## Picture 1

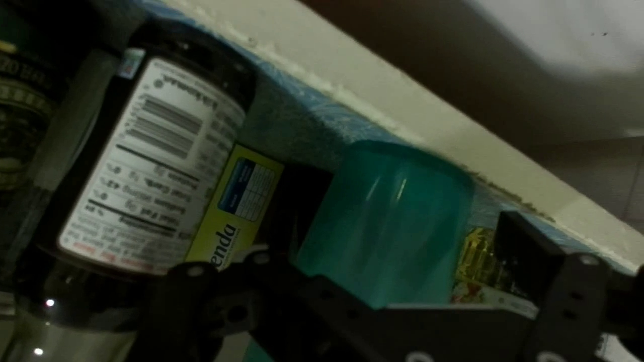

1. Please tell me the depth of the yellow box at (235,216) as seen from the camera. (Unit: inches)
13.0
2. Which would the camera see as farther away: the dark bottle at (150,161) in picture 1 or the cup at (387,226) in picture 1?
cup
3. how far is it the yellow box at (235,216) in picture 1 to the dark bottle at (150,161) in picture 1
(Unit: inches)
8.9
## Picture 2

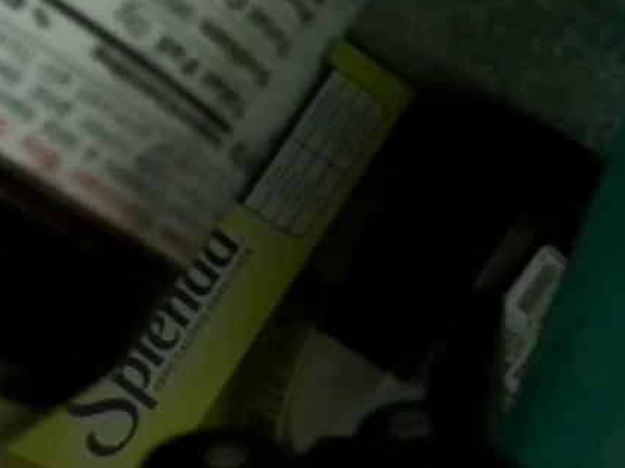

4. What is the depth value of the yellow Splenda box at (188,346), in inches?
13.4
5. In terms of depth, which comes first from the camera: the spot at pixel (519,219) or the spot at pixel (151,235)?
spot at pixel (151,235)
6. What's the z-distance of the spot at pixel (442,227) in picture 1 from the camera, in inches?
6.0
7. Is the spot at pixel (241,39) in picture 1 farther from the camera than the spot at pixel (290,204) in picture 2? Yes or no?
no
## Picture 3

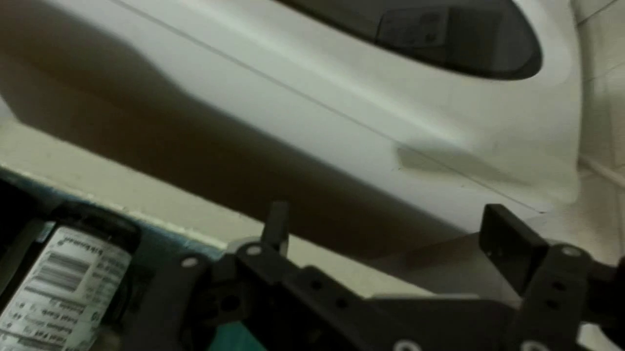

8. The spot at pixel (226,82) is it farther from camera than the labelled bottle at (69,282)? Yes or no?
yes
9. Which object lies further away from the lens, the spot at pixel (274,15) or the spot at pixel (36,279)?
spot at pixel (274,15)
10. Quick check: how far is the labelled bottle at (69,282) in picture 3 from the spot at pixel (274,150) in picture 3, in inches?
6.5
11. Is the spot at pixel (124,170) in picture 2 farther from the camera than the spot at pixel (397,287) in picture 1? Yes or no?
no
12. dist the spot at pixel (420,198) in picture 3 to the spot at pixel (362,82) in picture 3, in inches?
5.0
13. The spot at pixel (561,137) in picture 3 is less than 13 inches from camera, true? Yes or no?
yes
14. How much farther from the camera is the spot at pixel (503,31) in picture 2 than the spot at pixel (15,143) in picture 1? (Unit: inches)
4.6
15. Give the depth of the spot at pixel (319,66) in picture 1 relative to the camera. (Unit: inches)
4.9
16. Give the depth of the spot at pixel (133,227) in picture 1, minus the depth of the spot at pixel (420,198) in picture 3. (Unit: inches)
-7.3
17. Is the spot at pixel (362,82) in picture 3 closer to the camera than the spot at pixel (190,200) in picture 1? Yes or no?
no
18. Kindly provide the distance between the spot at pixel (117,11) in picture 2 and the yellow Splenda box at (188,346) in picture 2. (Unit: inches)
9.4
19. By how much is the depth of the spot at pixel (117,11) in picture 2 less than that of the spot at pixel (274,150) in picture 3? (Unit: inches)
7.1
